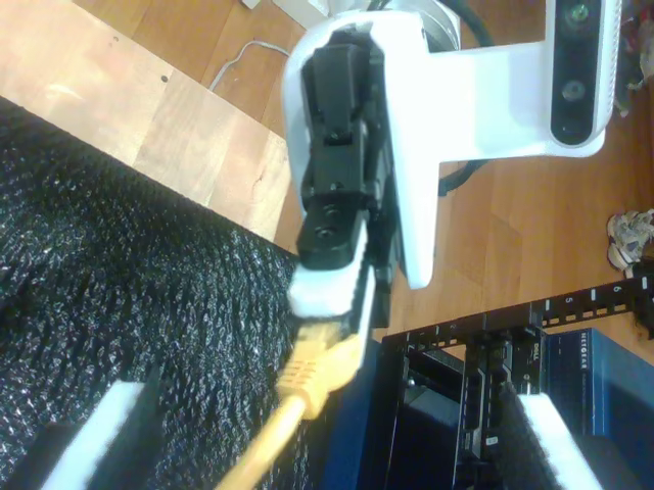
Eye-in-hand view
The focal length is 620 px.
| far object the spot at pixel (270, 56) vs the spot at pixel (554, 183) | the spot at pixel (554, 183) |
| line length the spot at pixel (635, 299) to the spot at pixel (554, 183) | 2.082 metres |
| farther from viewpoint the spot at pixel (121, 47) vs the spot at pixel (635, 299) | the spot at pixel (121, 47) |
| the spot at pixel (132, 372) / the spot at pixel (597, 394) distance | 0.370 metres |
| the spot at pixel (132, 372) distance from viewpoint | 0.497 metres |
